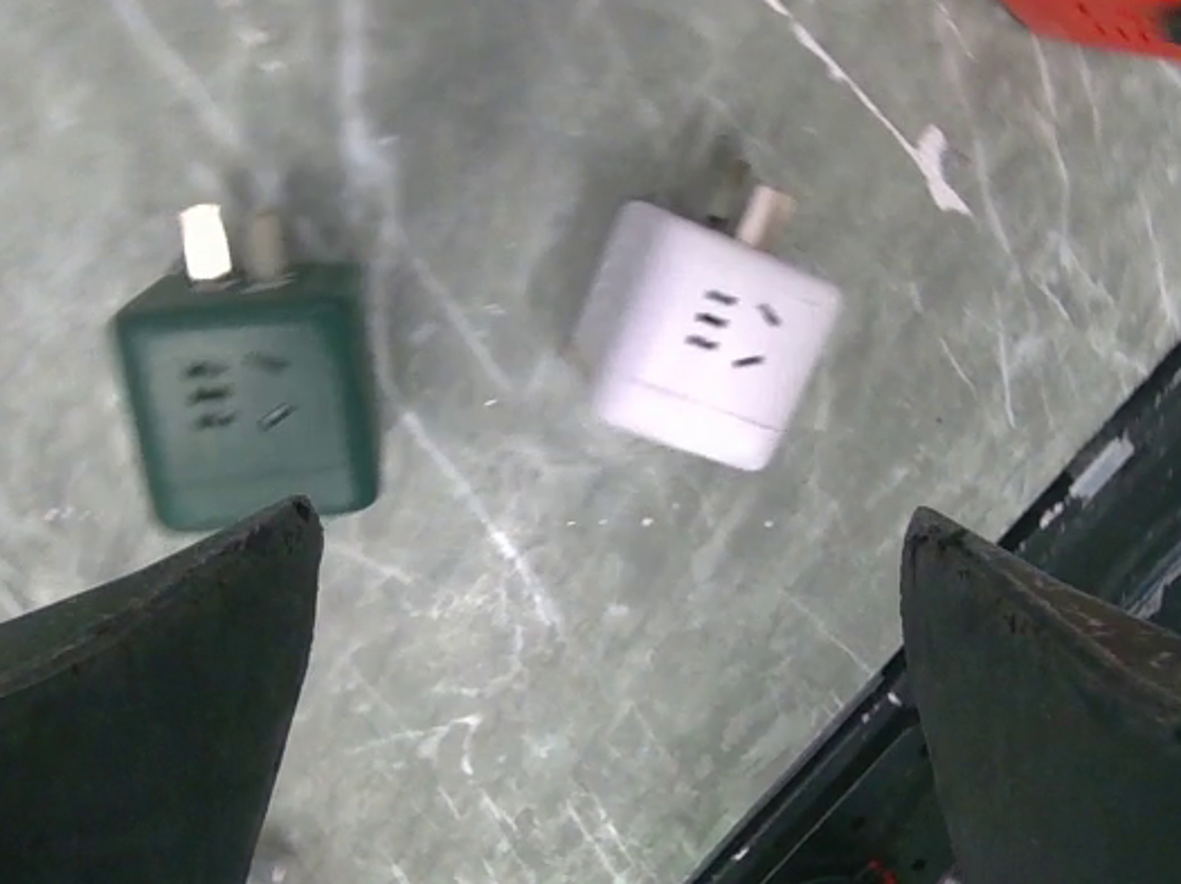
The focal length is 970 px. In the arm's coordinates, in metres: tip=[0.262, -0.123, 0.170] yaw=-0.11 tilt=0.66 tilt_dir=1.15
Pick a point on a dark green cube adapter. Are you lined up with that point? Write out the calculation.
Dark green cube adapter: at (237, 340)
Where the gripper would land, going straight down: (511, 330)
Gap right in the image ≈ -0.070 m
Gap up in the image ≈ 0.011 m
Image right, in the arm's axes = (cos(yaw), sin(yaw)) = (cos(-0.11), sin(-0.11)) = (0.994, -0.110)
Image up, in the arm's axes = (-sin(yaw), cos(yaw)) = (0.110, 0.994)
Move = gap right × image right + gap up × image up = -0.070 × (0.994, -0.110) + 0.011 × (0.110, 0.994) = (-0.068, 0.019) m
Goal = tip + move = (0.262, -0.123) + (-0.068, 0.019) = (0.194, -0.104) m
Distance to move = √((-0.068)² + 0.019²) = 0.071 m
Lined up (within 0.02 m)? 0.071 ≥ 0.02, so no
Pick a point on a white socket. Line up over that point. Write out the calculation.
White socket: at (702, 334)
Where the gripper would land, going straight down: (511, 330)
Gap right in the image ≈ 0.044 m
Gap up in the image ≈ 0.008 m
Image right, in the arm's axes = (cos(yaw), sin(yaw)) = (cos(-0.11), sin(-0.11)) = (0.994, -0.110)
Image up, in the arm's axes = (-sin(yaw), cos(yaw)) = (0.110, 0.994)
Move = gap right × image right + gap up × image up = 0.044 × (0.994, -0.110) + 0.008 × (0.110, 0.994) = (0.045, 0.003) m
Goal = tip + move = (0.262, -0.123) + (0.045, 0.003) = (0.307, -0.120) m
Distance to move = √(0.045² + 0.003²) = 0.045 m
Lined up before moving (within 0.02 m)? 0.045 ≥ 0.02, so no
